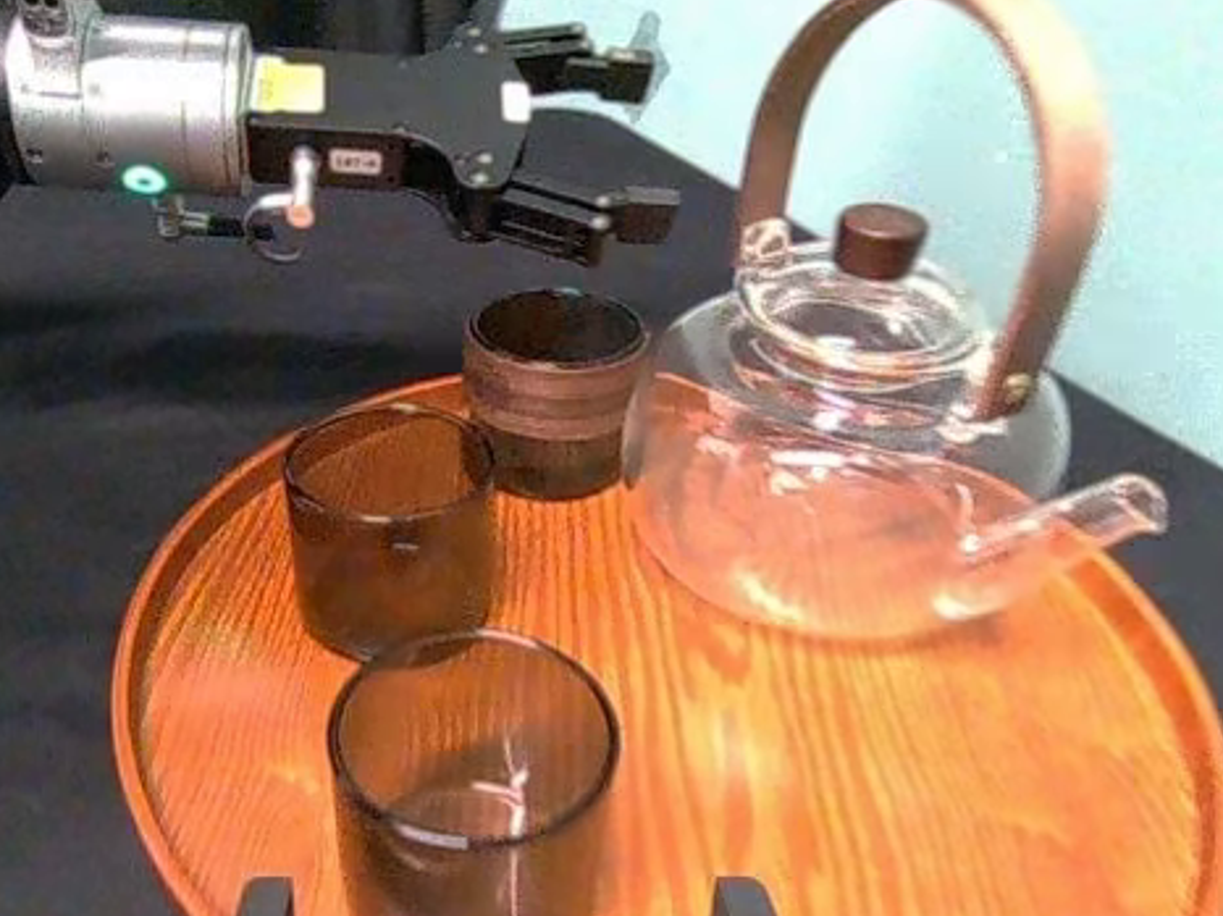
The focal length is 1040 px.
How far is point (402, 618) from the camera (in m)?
0.318
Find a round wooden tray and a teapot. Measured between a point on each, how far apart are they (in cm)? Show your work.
Round wooden tray: at (990, 820), depth ≈ 28.2 cm
Teapot: at (843, 450), depth ≈ 30.1 cm
Difference across the image ≈ 11.0 cm
Depth difference = 30.1 - 28.2 = 1.9 cm
Total distance = √(difference across the image² + depth difference²) = √(11.0² + 1.9²) = 11.2 cm
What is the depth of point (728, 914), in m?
0.172
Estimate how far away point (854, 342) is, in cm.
30.6
